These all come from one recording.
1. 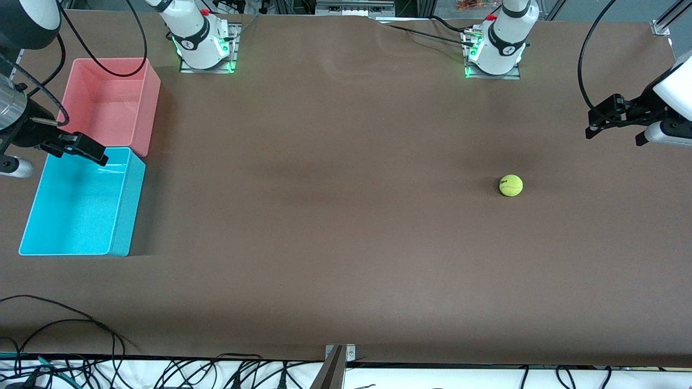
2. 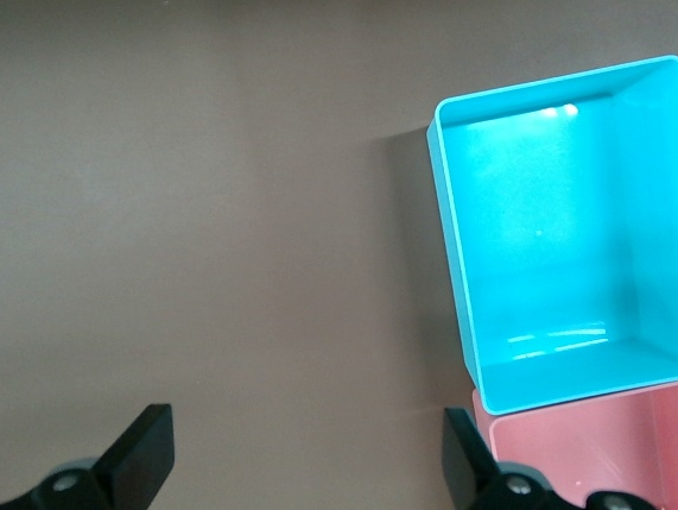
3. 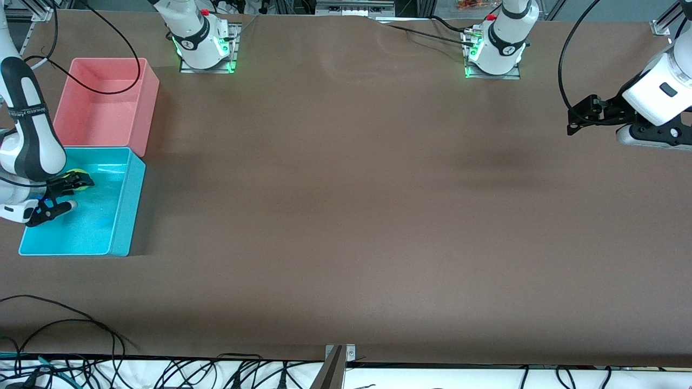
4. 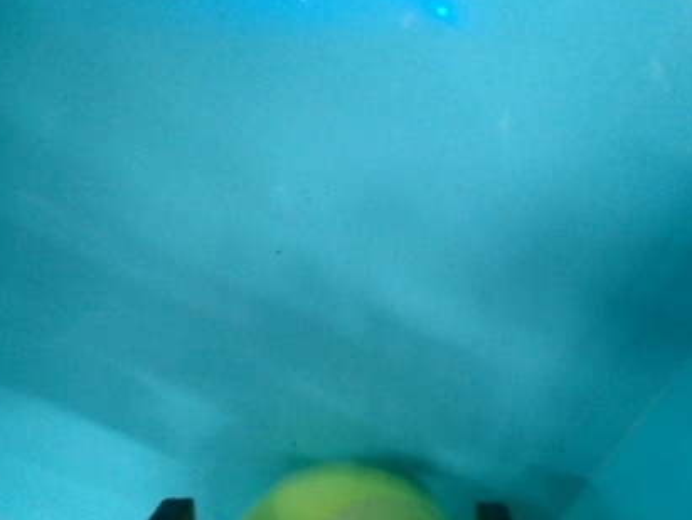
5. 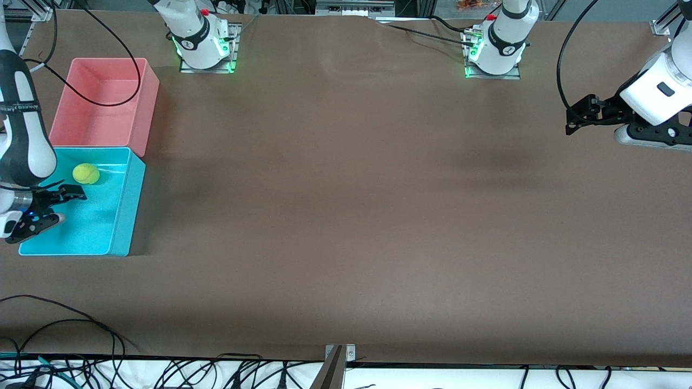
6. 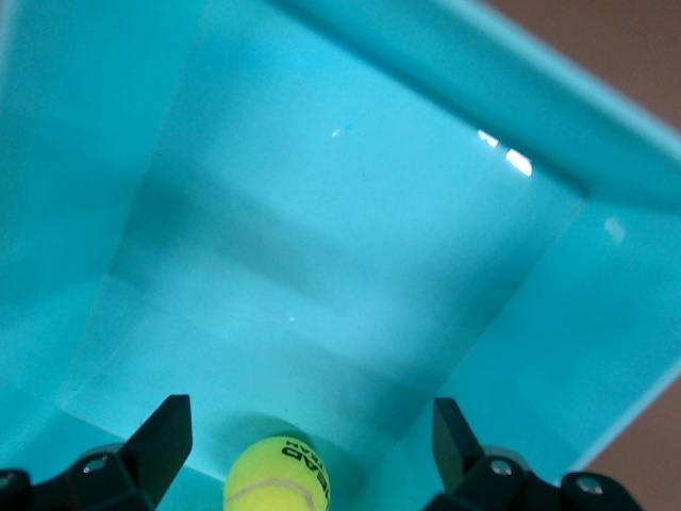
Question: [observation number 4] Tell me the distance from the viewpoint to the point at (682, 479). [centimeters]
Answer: 14.2 cm from the camera.

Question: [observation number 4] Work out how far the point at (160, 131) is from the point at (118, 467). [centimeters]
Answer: Estimated: 10.8 cm.

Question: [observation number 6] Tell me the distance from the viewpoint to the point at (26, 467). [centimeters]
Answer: Estimated at 24.2 cm.

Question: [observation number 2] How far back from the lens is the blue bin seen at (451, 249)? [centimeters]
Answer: About 49.7 cm from the camera.

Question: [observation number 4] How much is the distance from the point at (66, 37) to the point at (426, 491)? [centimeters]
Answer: About 15.0 cm, straight-line.

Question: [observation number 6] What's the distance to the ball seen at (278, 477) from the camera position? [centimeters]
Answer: 23.5 cm, roughly.

